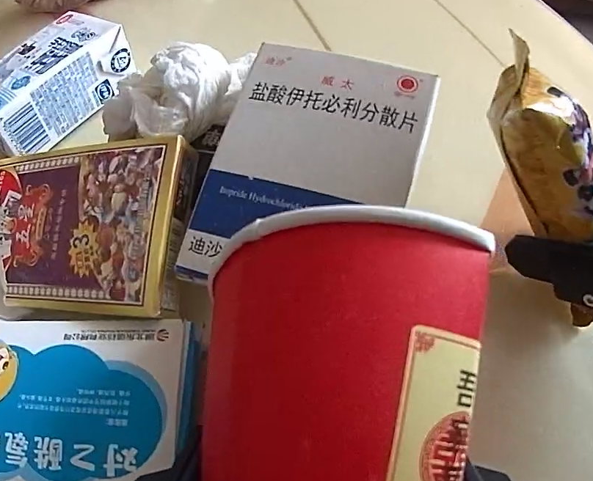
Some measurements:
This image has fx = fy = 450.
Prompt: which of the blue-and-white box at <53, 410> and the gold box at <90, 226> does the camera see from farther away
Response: Looking at the blue-and-white box at <53, 410> and the gold box at <90, 226>, the one further back is the gold box.

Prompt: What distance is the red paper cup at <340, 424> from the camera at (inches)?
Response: Relative to the camera, the red paper cup at <340, 424> sits at a depth of 2.8 inches.

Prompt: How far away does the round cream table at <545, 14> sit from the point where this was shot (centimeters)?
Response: The round cream table at <545, 14> is at a depth of 29.8 centimeters.

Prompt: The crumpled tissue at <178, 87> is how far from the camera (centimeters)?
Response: Measured from the camera, the crumpled tissue at <178, 87> is 14.1 centimeters away.

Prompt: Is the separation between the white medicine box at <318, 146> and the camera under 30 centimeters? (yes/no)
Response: Yes

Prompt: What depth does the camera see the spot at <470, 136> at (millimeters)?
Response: From the viewpoint of this photo, the spot at <470, 136> is 205 millimeters away.

